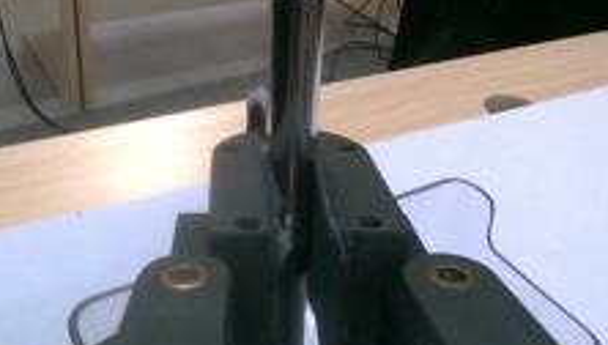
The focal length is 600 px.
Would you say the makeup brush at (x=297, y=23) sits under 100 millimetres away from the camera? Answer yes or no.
Yes.

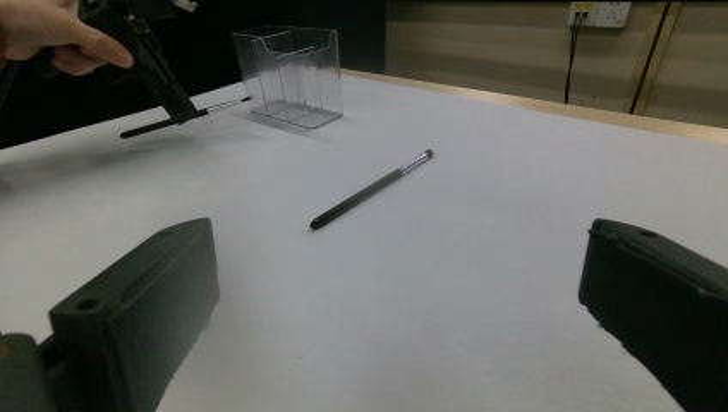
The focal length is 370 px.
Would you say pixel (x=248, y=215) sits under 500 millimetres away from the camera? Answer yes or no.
Yes.

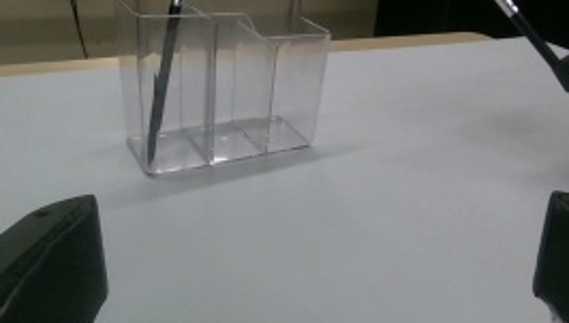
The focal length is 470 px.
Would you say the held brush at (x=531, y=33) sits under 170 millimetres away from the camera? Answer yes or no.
No.

